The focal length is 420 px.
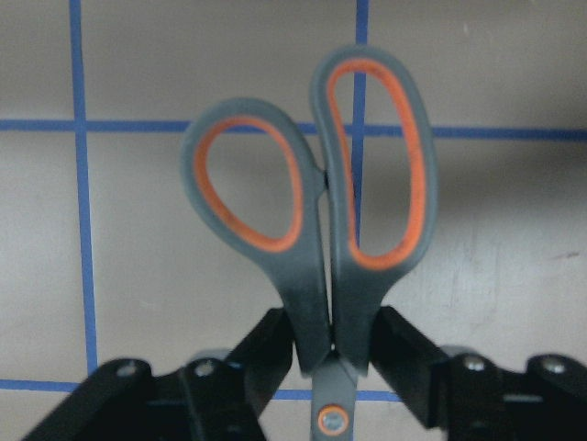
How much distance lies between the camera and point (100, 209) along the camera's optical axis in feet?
1.217

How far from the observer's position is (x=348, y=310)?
0.132 meters

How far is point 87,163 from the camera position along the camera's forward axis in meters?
0.369

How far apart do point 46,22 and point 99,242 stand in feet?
0.637

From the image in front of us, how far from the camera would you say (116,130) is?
0.366 meters

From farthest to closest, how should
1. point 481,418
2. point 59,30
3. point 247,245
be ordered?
point 59,30 > point 247,245 > point 481,418

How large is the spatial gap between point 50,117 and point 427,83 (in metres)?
0.327

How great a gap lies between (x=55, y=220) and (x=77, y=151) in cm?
6.5

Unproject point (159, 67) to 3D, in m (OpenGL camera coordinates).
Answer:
(-0.118, 0.130, -0.362)

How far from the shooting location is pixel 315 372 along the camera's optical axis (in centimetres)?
13.5

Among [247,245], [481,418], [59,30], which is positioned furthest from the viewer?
[59,30]

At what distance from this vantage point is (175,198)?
0.365m

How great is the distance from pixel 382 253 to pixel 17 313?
0.331 m

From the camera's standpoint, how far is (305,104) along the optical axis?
14.27 inches

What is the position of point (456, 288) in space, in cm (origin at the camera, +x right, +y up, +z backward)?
(13.9, -6.1, -37.1)

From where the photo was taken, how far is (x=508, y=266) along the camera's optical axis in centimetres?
37.0

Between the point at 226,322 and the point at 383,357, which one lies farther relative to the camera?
the point at 226,322

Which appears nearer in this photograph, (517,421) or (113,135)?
(517,421)

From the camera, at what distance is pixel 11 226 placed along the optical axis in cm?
37.6

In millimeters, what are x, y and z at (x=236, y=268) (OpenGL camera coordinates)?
(-53, -43, -369)

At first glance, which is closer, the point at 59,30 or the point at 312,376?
the point at 312,376
